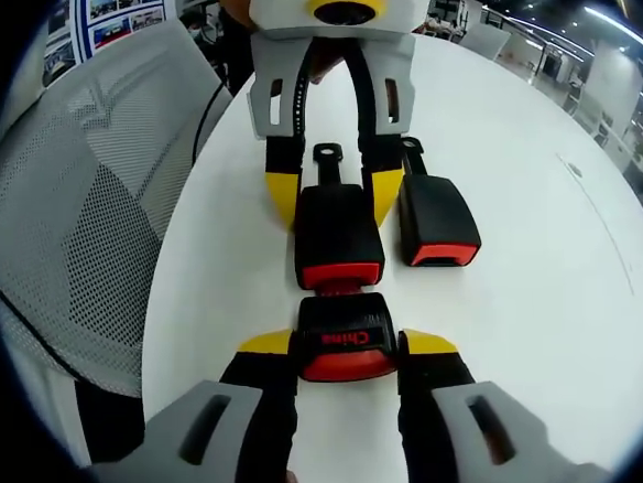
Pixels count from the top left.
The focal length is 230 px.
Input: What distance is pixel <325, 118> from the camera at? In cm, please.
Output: 26.7 cm.
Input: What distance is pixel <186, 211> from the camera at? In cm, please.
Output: 18.5 cm.
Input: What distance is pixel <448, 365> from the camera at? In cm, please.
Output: 6.9 cm.
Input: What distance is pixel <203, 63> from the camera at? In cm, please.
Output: 25.2 cm.
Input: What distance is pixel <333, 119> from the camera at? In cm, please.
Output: 26.4 cm.
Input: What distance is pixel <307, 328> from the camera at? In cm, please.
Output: 11.3 cm.
